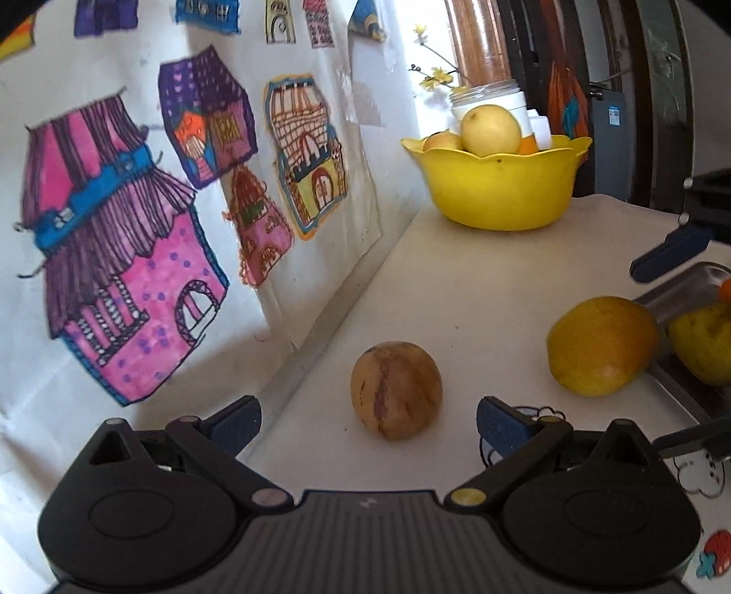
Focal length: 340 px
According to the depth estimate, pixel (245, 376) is 15.3 centimetres from the camera.
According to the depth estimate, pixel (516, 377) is 18.5 centimetres from the camera.
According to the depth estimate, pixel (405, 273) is 30.4 centimetres from the camera.
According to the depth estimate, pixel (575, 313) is 15.4 centimetres from the camera.
